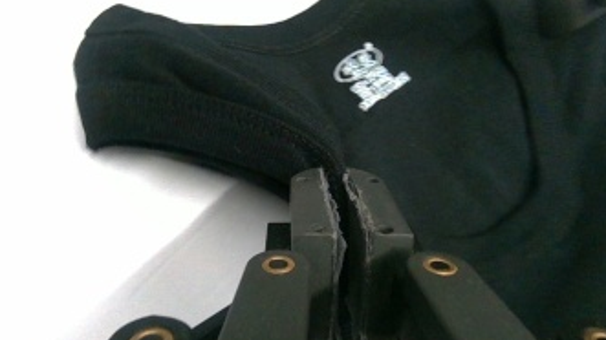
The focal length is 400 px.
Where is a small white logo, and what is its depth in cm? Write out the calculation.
Position in the image: (372, 74)
Opposite edges: (352, 53), (387, 96)
Size in the image = √((387 − 352)² + (96 − 53)²) = 55 px
Real size ≈ 2.4 cm
Distance = focal length × real size / size in the image = 400 × 2.4 / 55 = 17.5 cm
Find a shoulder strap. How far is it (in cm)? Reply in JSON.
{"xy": [185, 95], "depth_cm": 10.5}
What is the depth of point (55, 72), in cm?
13.5
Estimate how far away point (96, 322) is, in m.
0.106
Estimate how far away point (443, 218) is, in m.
0.133
